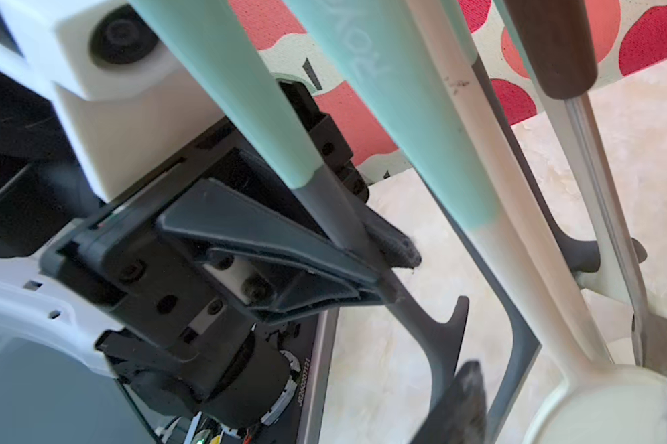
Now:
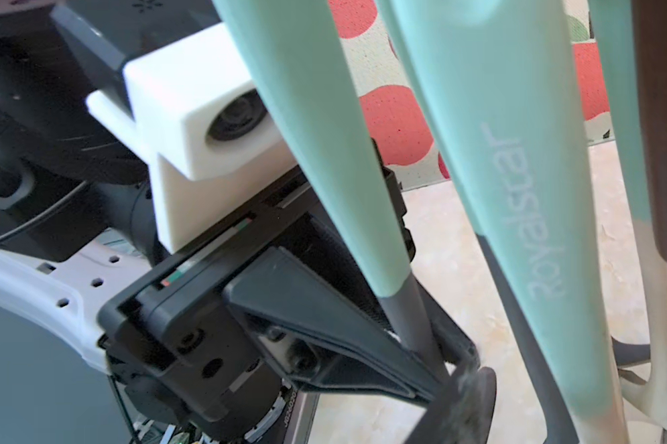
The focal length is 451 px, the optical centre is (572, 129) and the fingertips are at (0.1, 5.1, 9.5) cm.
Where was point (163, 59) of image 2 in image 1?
out of view
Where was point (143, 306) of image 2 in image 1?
[80, 245]
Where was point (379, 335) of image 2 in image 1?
[311, 239]
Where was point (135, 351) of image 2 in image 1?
[83, 292]
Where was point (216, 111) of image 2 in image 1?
[93, 23]
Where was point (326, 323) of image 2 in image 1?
[261, 236]
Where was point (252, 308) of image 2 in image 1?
[185, 232]
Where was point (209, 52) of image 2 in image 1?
out of view
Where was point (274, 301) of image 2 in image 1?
[207, 224]
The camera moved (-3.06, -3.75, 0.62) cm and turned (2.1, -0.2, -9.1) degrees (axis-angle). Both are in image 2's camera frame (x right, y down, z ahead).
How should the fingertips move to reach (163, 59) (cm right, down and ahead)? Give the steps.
Same point in image 1: out of view, so can't triangulate
Depth by eye ≈ 11.1 cm
Right of the camera = (x - centre x) · depth / focal length = (163 - 572) · 11.1 / 451 = -10.1 cm
Down from the camera = (y - centre y) · depth / focal length = (59 - 129) · 11.1 / 451 = -1.7 cm
Offset = (right, down, depth) - fingertips = (-10.1, -1.7, 11.1) - (0.1, 5.1, 9.5) = (-10.2, -6.8, 1.6) cm
Would the fingertips close on that exact spot? no
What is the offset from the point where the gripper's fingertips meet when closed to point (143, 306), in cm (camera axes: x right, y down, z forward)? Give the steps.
Same point in image 1: (80, 245)
Lens distortion: small
Without the rotation = (80, 245) rotated by (-2.1, 0.2, 9.1) degrees = (67, 182)
Shift in y = 182 - 306 = -124 px
Pixels from centre = 182 - 129 = 53 px
Depth = (focal length · move down - pixels from centre · move ahead) / shift = (451 · (-3.75) - 53 · 0.62) / (-124) = (-1691.25 - 32.86) / (-124) = -1724.11 / (-124) = 13.9 cm
Right of the camera ≈ -13.3 cm
Down from the camera ≈ 5.1 cm
Offset = (right, down, depth) - fingertips = (-13.3, 5.1, 13.9) - (0.1, 5.1, 9.5) = (-13.4, 0.0, 4.4) cm
Would the fingertips close on that exact spot? no
